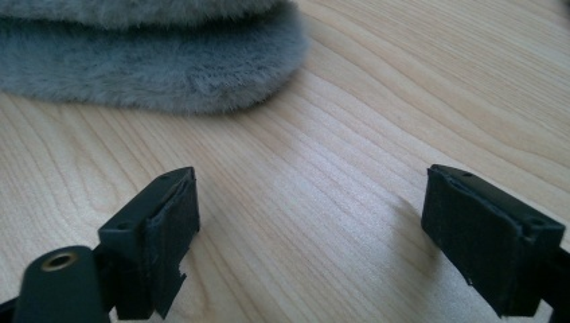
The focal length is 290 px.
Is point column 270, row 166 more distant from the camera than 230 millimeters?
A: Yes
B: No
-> B
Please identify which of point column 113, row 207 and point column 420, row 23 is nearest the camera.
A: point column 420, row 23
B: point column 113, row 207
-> B
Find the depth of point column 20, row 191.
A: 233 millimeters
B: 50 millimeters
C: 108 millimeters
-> C
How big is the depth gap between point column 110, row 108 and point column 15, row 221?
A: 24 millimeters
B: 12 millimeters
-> A
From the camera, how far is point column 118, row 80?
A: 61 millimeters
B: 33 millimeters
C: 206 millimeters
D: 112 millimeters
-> D
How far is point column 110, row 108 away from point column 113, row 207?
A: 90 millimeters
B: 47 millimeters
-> B
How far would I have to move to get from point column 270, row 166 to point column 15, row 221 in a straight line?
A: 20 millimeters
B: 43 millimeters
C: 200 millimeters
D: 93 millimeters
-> D
